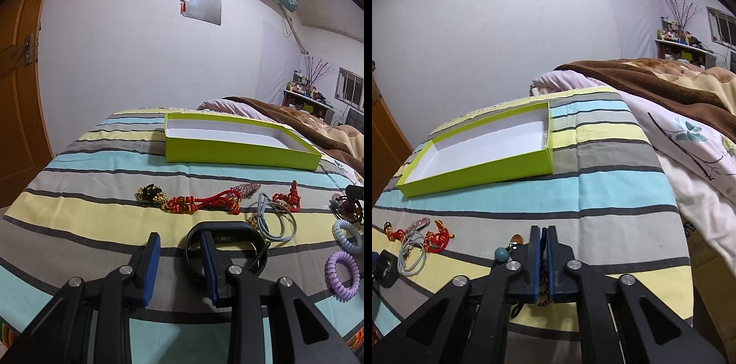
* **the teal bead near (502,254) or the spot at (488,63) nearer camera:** the teal bead near (502,254)
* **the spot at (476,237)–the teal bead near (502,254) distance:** 46 millimetres
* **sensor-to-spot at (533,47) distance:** 1030 millimetres
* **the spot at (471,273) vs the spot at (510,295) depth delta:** 66 millimetres
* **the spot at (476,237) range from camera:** 155 millimetres
